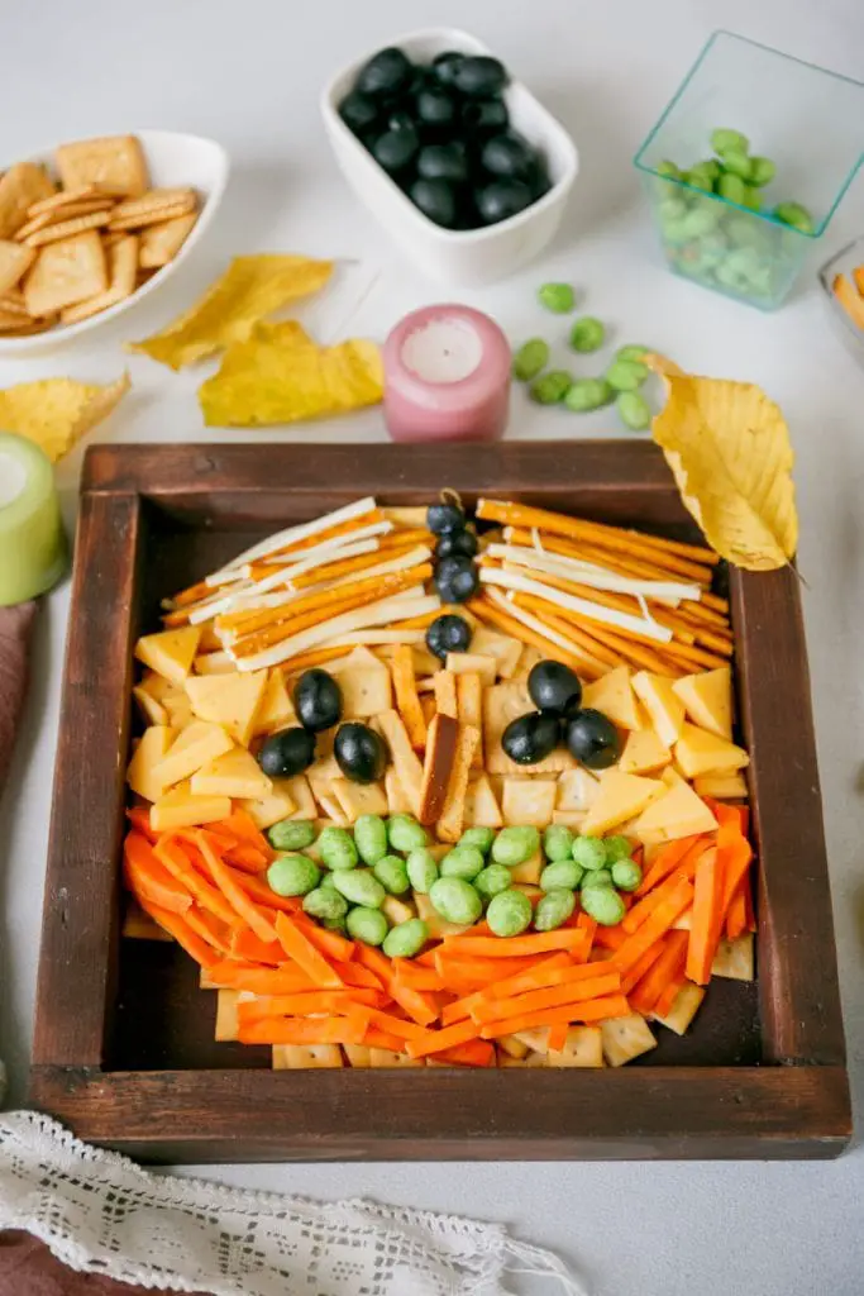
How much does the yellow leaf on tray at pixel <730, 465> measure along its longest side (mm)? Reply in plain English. In the real world, the longest dimension of the yellow leaf on tray at pixel <730, 465> is about 104 mm.
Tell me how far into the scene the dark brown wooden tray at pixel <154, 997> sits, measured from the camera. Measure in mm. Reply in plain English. The estimated depth of the dark brown wooden tray at pixel <154, 997> from the camera is 882 mm.
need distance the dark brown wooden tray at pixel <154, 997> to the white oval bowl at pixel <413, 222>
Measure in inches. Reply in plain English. The white oval bowl at pixel <413, 222> lies at a distance from the dark brown wooden tray at pixel <154, 997> of about 14.3 in.
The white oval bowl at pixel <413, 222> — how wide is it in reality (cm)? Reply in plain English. The real-world width of the white oval bowl at pixel <413, 222> is close to 12.2 cm.
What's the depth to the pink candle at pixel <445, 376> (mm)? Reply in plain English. The pink candle at pixel <445, 376> appears at a camera distance of 950 mm.
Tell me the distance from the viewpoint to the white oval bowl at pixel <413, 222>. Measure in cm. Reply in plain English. The white oval bowl at pixel <413, 222> is at a depth of 97.7 cm.
